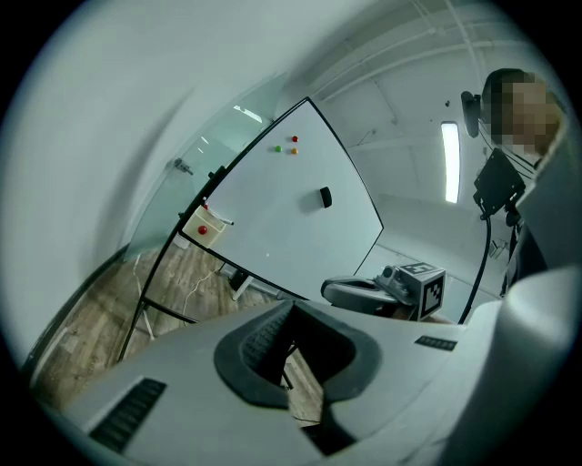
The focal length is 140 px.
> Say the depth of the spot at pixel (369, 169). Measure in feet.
roughly 9.4 ft
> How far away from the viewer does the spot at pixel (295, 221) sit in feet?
roughly 2.3 ft
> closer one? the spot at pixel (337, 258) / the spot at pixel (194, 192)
the spot at pixel (337, 258)
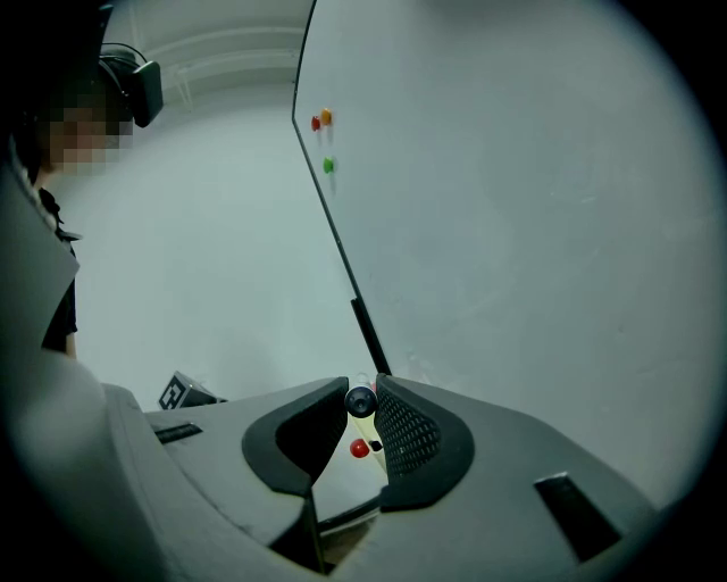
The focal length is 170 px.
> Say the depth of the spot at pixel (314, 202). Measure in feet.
roughly 1.7 ft
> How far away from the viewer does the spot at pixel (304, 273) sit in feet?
roughly 1.6 ft
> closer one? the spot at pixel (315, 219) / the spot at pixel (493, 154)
the spot at pixel (493, 154)
